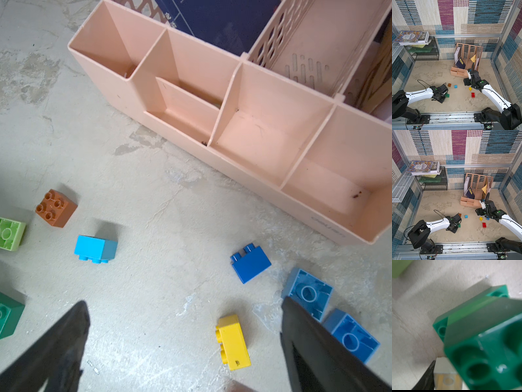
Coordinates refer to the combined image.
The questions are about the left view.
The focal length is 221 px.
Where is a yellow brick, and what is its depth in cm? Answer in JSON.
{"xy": [233, 341], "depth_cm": 19.3}
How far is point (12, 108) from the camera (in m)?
0.335
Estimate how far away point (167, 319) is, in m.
0.234
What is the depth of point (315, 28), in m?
0.286
